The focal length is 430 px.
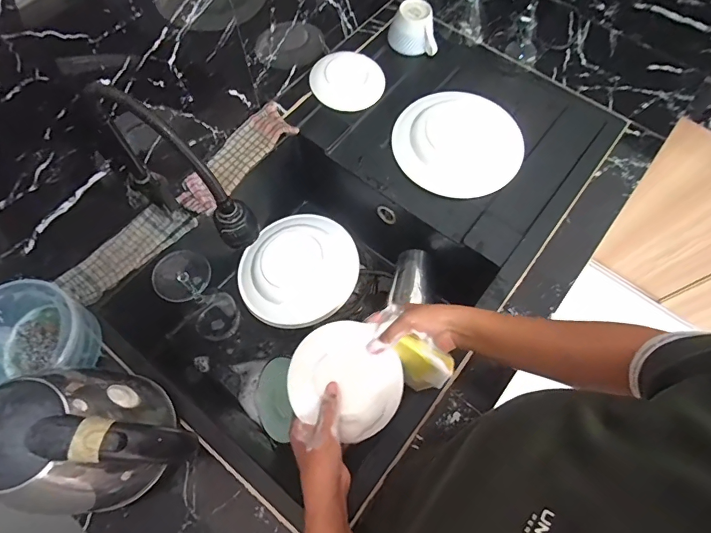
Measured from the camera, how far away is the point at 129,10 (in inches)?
19.30

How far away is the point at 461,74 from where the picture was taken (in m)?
0.860

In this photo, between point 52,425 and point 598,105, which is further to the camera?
point 598,105

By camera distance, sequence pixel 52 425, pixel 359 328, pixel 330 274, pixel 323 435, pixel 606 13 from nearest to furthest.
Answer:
pixel 52 425 → pixel 323 435 → pixel 359 328 → pixel 330 274 → pixel 606 13

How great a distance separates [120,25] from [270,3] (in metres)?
0.245

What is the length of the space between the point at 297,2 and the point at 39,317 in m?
0.616

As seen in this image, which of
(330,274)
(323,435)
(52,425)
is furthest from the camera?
(330,274)

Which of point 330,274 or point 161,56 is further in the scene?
point 330,274

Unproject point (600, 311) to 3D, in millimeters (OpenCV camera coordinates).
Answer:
(885, 161, 1546)

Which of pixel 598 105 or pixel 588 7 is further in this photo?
pixel 588 7

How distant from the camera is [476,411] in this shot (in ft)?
1.885

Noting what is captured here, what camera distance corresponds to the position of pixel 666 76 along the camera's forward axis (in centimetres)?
83.8

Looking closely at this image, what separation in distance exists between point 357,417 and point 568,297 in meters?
1.329

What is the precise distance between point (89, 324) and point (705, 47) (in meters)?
1.221

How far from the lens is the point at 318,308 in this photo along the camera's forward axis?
0.771 m

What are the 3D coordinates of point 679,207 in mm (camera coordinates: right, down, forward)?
(883, -161, 1170)

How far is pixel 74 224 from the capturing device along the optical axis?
67.3 cm

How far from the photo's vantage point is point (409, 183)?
740 millimetres

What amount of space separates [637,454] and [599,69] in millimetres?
829

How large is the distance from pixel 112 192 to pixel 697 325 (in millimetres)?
1583

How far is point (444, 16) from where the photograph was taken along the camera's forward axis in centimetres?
89.6

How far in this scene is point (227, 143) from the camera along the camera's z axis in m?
0.747

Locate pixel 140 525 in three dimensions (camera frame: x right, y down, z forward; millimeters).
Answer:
(-258, 311, 514)
